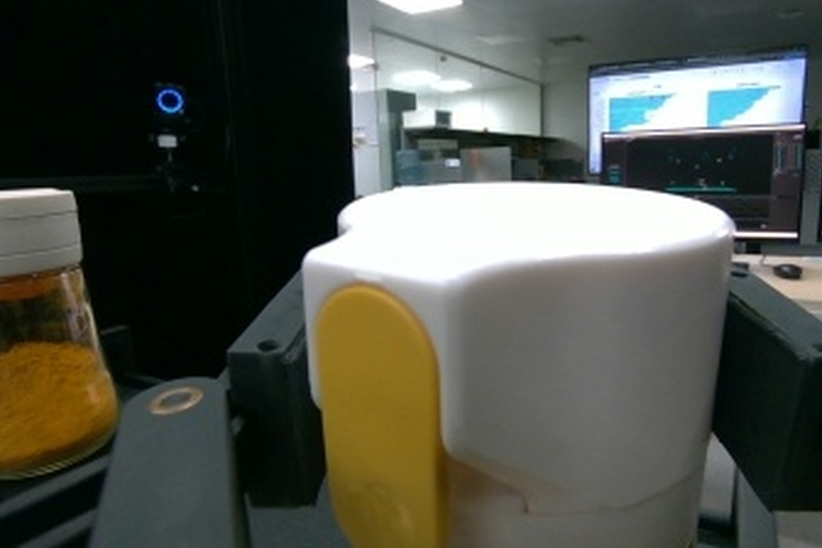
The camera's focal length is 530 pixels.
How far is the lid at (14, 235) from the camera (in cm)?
23.6
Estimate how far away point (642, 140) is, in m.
1.803
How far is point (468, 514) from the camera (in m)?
0.064
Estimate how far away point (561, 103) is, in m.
5.800
